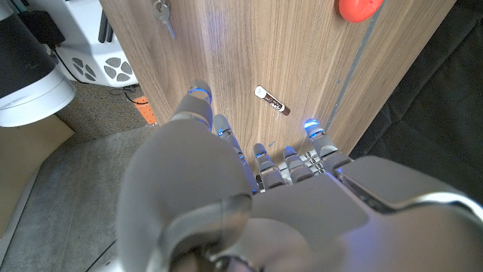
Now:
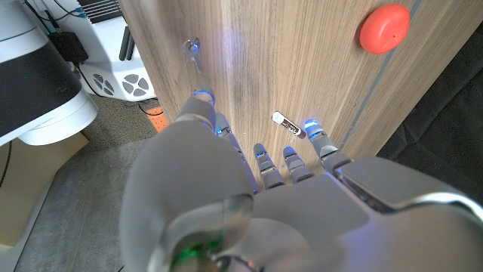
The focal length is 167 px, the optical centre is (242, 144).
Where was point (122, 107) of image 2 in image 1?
[107, 96]
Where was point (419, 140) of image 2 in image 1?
[402, 118]
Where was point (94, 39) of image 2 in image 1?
[70, 19]
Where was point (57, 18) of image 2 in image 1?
out of view
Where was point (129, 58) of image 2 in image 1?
[109, 40]
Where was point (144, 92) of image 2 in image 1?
[128, 77]
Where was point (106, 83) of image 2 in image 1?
[86, 68]
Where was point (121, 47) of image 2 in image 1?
[100, 28]
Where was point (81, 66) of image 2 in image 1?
[58, 49]
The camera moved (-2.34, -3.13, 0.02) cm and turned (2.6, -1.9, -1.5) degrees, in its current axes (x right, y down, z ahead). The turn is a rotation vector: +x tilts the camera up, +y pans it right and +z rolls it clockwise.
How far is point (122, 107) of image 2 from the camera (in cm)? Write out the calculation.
Match in image 1: (107, 96)
Lens distortion: small
Without the rotation = (107, 96) rotated by (-2.6, 1.9, 1.5) degrees = (119, 102)
Disparity in y = 102 - 107 = -5 px, too small to triangulate
Depth ≈ 112.7 cm
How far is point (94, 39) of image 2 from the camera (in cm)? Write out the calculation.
Match in image 1: (70, 19)
Lens distortion: small, but non-square pixels can throw off triangulation
Depth ≈ 62.4 cm
